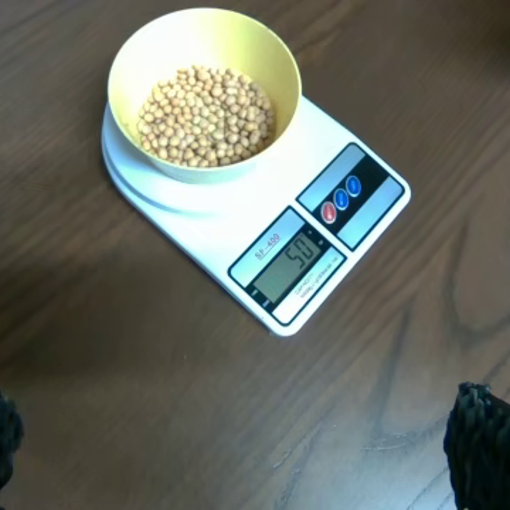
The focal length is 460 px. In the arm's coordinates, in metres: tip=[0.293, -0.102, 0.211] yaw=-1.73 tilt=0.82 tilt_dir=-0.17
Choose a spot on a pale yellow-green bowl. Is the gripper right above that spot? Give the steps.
Pale yellow-green bowl: pixel (213, 37)
Going straight down, the gripper lands at: (227, 425)
Gap right in the image ≈ -0.015 m
Gap up in the image ≈ 0.249 m
Image right, in the arm's axes = (cos(yaw), sin(yaw)) = (cos(-1.73), sin(-1.73)) = (-0.159, -0.987)
Image up, in the arm's axes = (-sin(yaw), cos(yaw)) = (0.987, -0.159)
Move = gap right · image right + gap up · image up = -0.015 · (-0.159, -0.987) + 0.249 · (0.987, -0.159) = (0.248, -0.025) m
Goal = tip + move = (0.293, -0.102) + (0.248, -0.025) = (0.541, -0.127) m
Length of the move = √(0.248² + (-0.025)²) = 0.249 m
Lined up (within 0.02 m)? 0.249 ≥ 0.02, so no
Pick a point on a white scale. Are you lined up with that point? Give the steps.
White scale: pixel (276, 228)
Going straight down, the gripper lands at: (227, 425)
Gap right in the image ≈ 0.032 m
Gap up in the image ≈ 0.128 m
Image right, in the arm's axes = (cos(yaw), sin(yaw)) = (cos(-1.73), sin(-1.73)) = (-0.159, -0.987)
Image up, in the arm's axes = (-sin(yaw), cos(yaw)) = (0.987, -0.159)
Move = gap right · image right + gap up · image up = 0.032 · (-0.159, -0.987) + 0.128 · (0.987, -0.159) = (0.121, -0.052) m
Goal = tip + move = (0.293, -0.102) + (0.121, -0.052) = (0.414, -0.154) m
Length of the move = √(0.121² + (-0.052)²) = 0.132 m
Lined up (within 0.02 m)? 0.132 ≥ 0.02, so no
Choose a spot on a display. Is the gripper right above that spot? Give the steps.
Display: pixel (298, 255)
Going straight down, the gripper lands at: (227, 425)
Gap right in the image ≈ 0.046 m
Gap up in the image ≈ 0.110 m
Image right, in the arm's axes = (cos(yaw), sin(yaw)) = (cos(-1.73), sin(-1.73)) = (-0.159, -0.987)
Image up, in the arm's axes = (-sin(yaw), cos(yaw)) = (0.987, -0.159)
Move = gap right · image right + gap up · image up = 0.046 · (-0.159, -0.987) + 0.110 · (0.987, -0.159) = (0.101, -0.063) m
Goal = tip + move = (0.293, -0.102) + (0.101, -0.063) = (0.394, -0.165) m
Length of the move = √(0.101² + (-0.063)²) = 0.119 m
Lined up (within 0.02 m)? 0.119 ≥ 0.02, so no
